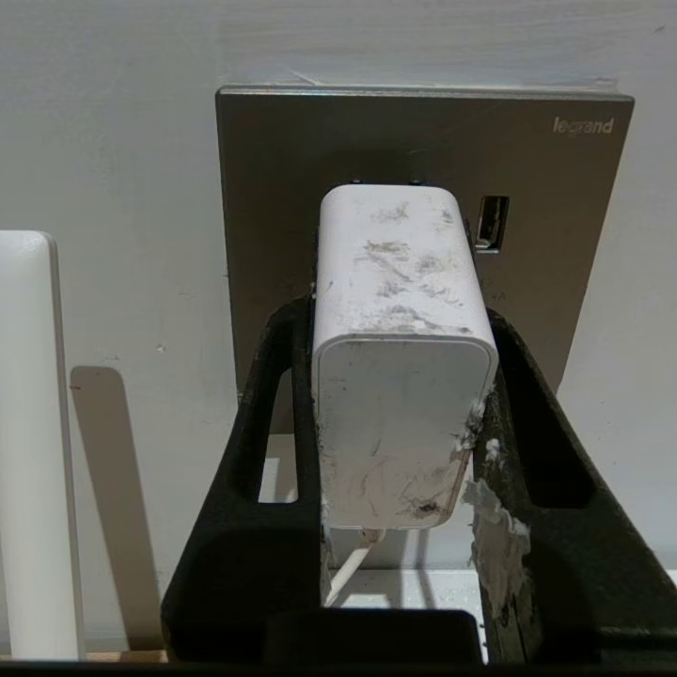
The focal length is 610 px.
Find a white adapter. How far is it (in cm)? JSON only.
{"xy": [403, 337], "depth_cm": 9.6}
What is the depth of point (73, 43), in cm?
12.0
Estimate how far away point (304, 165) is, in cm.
12.5
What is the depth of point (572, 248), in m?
0.138
